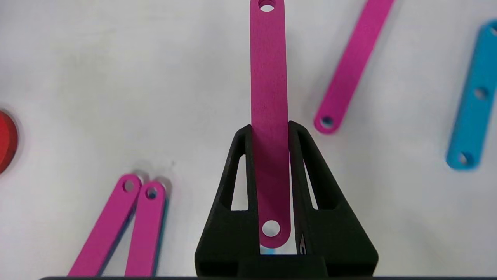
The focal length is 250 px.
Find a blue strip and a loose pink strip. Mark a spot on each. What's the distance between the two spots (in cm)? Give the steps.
Blue strip: at (471, 101), depth ≈ 17.9 cm
Loose pink strip: at (351, 66), depth ≈ 18.5 cm
Offset across the image ≈ 8.8 cm
Depth offset = 18.5 − 17.9 = 0.6 cm
Total distance = √(offset across the image² + depth offset²) = √(8.8² + 0.6²) = 8.8 cm
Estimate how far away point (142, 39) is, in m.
0.225
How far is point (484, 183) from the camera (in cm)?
17.4
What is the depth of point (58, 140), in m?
0.219
